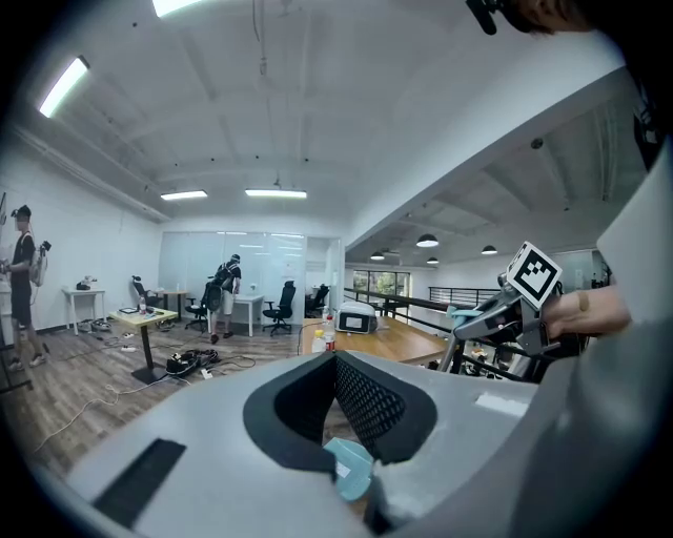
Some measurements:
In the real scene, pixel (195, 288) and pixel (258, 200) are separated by 2.9 m, point to point.
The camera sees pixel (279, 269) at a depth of 4.0 m.
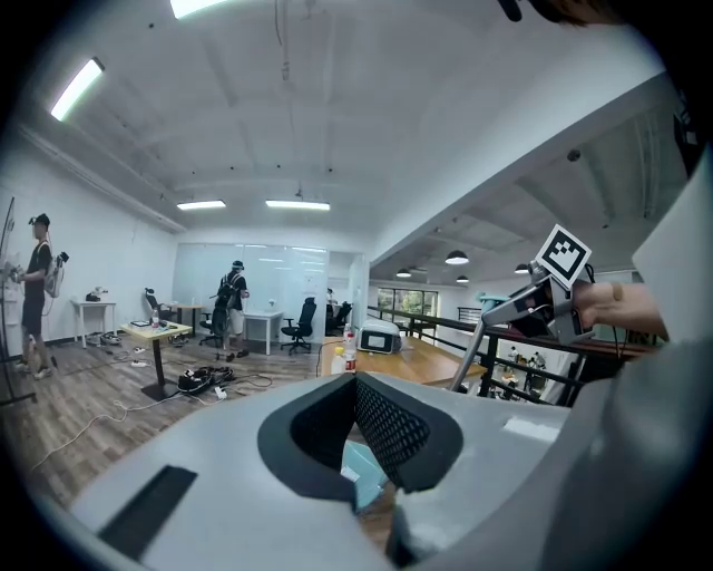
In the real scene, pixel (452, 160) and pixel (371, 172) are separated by 2.1 m, point to point.
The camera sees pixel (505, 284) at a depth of 5.7 m.
